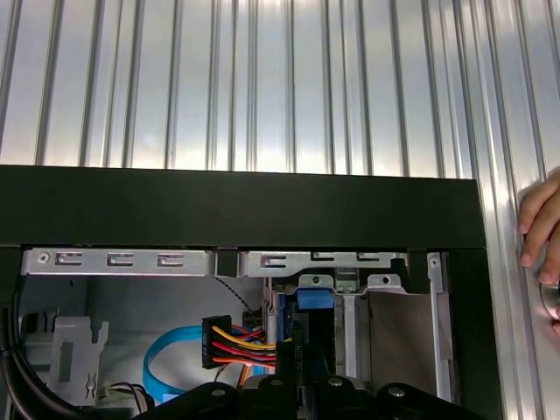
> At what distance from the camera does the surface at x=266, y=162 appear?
Somewhere near 0.347 m.
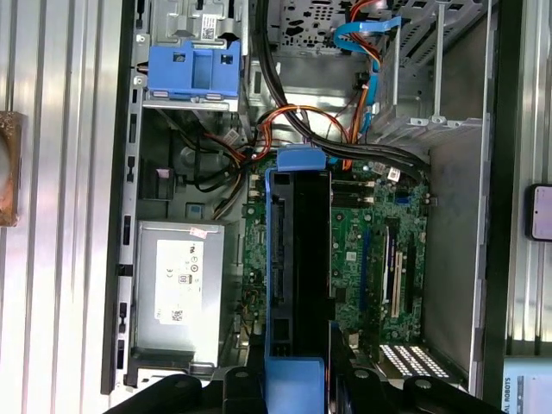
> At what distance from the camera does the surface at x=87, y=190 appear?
Somewhere near 0.471 m.
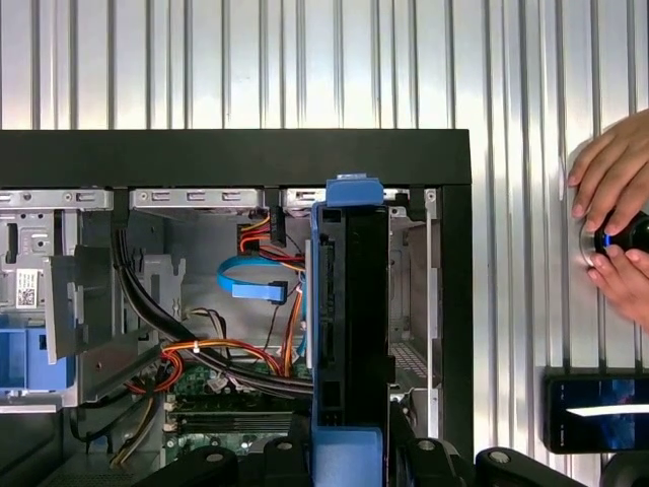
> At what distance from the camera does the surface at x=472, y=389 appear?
Somewhere near 0.248 m.
